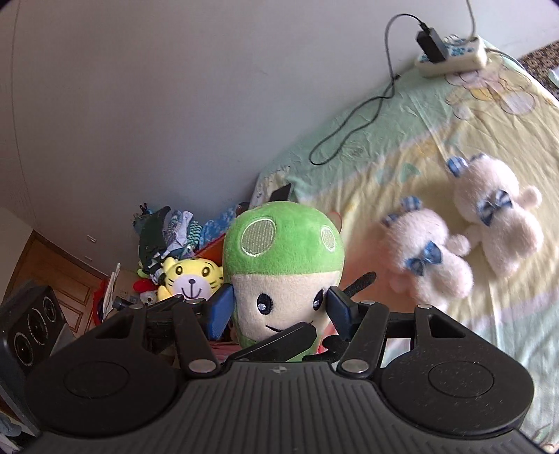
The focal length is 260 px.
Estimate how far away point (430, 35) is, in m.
0.320
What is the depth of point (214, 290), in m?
0.475
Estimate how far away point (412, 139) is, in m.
0.392
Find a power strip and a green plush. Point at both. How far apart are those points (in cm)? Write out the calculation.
Power strip: at (466, 56), depth ≈ 30.9 cm
Green plush: at (282, 249), depth ≈ 12.7 cm
Gap across the image ≈ 47.2 cm
Depth gap = 30.9 - 12.7 = 18.2 cm
Total distance = sqrt(gap across the image^2 + depth gap^2) = sqrt(47.2^2 + 18.2^2) = 50.6 cm
